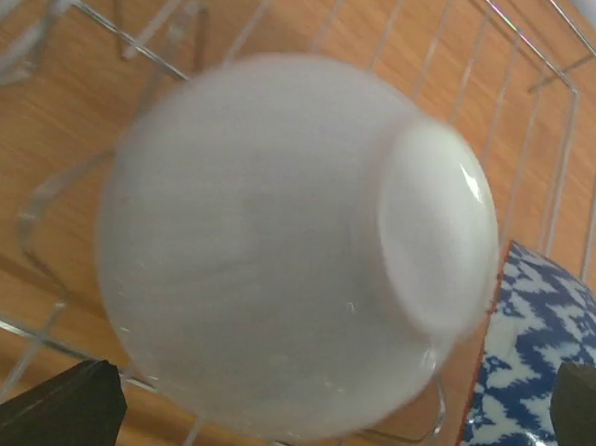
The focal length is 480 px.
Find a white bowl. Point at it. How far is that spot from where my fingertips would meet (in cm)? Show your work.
Where the fingertips would meet: at (337, 390), depth ≈ 9.5 cm
White bowl: at (298, 240), depth ≈ 10.0 cm
Ahead = object depth − fingertip depth = 10.0 − 9.5 = 0.5 cm
Right of the fingertips ≈ -0.8 cm
Down from the fingertips ≈ -3.0 cm
Total distance = √(ahead² + right² + down²) = √(0.5² + (-0.8)² + (-3.0)²) = 3.1 cm
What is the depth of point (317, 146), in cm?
10.6
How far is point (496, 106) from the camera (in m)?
0.336
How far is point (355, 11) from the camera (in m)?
0.280
